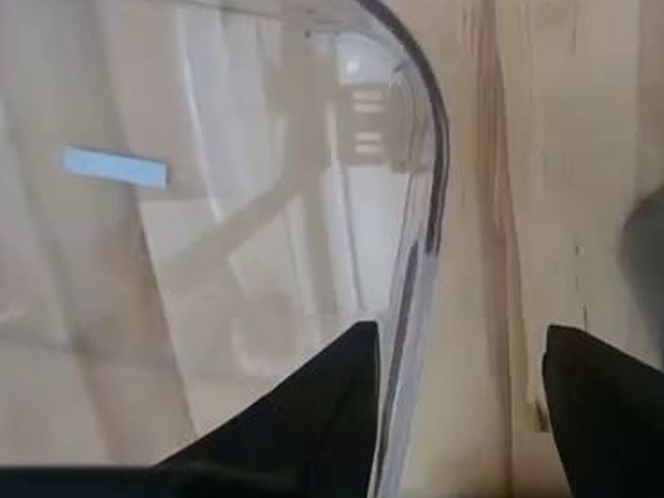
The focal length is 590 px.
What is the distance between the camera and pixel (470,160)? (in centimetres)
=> Approx. 20.9 centimetres.
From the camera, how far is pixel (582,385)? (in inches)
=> Approx. 3.3 inches.
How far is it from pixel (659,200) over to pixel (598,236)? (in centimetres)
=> Approx. 2.6 centimetres.
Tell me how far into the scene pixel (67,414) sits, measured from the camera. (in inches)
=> Approx. 11.1 inches.
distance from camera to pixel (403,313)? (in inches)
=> Approx. 9.1 inches.
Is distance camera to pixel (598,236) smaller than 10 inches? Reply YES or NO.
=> YES.
